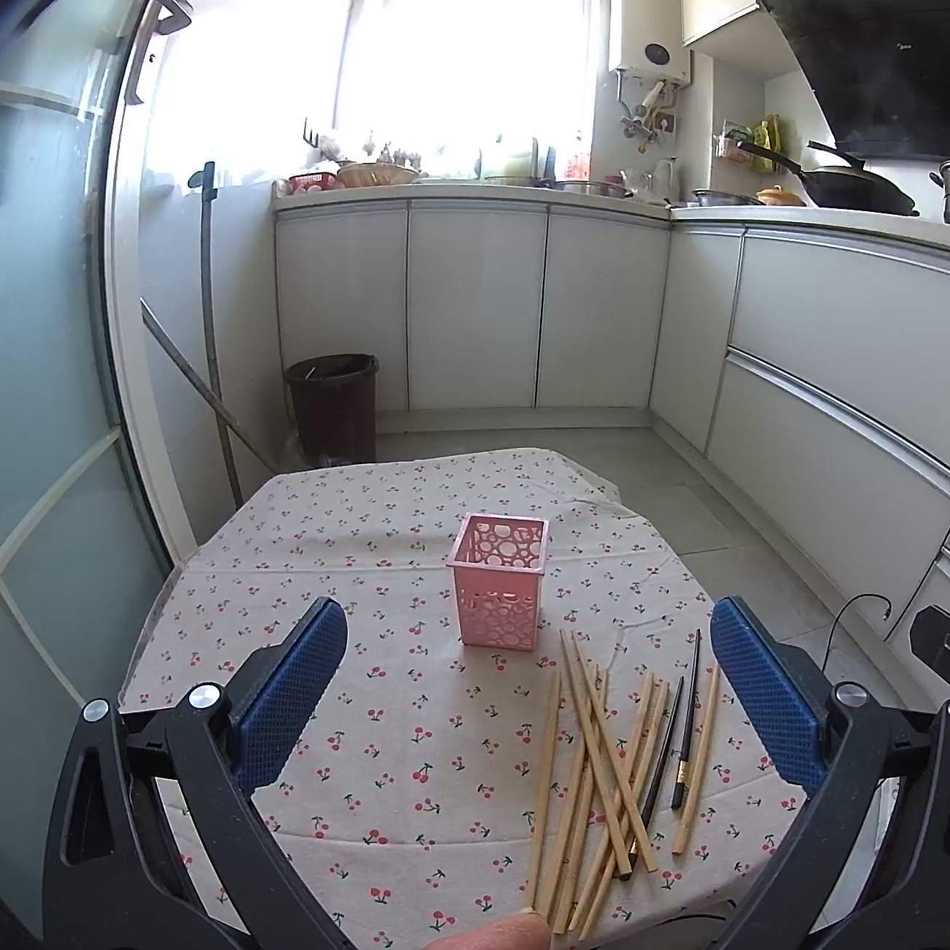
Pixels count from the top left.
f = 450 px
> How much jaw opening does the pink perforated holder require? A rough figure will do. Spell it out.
seven centimetres
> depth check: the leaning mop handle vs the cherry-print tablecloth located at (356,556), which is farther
the leaning mop handle
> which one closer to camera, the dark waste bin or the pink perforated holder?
the pink perforated holder
